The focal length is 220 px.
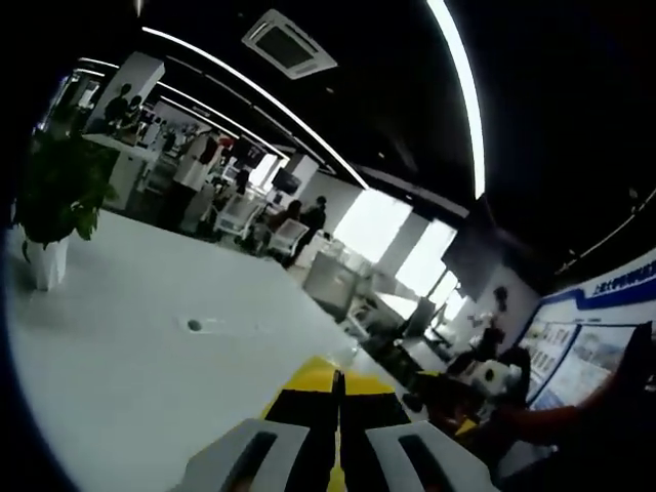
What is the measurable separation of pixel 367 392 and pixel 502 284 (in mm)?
4765

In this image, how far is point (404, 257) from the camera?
487.7 centimetres

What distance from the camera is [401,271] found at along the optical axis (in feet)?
15.88

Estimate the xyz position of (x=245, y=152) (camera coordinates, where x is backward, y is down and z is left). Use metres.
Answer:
(-2.663, -1.708, 1.383)

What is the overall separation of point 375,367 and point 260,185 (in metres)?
6.48

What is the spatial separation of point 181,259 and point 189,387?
1.743ft

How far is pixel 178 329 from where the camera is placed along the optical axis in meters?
0.41

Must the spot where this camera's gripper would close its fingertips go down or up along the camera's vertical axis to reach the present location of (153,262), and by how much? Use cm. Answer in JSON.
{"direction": "up", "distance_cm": 6.7}

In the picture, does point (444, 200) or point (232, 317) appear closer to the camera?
point (232, 317)

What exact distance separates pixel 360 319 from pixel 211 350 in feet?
7.19

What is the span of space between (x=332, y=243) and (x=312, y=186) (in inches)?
117.23

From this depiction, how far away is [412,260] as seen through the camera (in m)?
4.76

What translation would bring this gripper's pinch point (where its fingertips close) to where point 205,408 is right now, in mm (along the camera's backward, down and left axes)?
(-160, 212, 247)

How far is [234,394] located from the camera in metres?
0.36

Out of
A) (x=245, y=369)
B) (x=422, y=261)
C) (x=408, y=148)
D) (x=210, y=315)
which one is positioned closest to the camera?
(x=245, y=369)

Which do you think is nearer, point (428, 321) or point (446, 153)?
point (428, 321)

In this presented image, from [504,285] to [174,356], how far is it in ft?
15.92

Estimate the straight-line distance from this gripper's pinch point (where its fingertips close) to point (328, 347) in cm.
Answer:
71.2

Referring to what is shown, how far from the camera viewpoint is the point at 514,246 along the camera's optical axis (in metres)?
3.10

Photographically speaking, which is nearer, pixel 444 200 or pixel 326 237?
pixel 444 200

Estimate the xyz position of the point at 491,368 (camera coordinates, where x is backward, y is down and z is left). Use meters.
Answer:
(-0.295, 0.185, -0.280)

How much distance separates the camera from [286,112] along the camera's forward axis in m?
3.12

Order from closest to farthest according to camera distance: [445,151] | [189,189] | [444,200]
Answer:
[189,189] → [445,151] → [444,200]

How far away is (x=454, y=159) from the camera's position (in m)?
2.61

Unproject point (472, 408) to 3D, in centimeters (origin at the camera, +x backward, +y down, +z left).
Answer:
(-28.5, 26.2, -24.8)

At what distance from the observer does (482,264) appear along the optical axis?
948 mm

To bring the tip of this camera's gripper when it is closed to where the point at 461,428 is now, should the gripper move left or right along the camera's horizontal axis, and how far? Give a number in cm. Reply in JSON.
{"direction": "right", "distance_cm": 17.7}
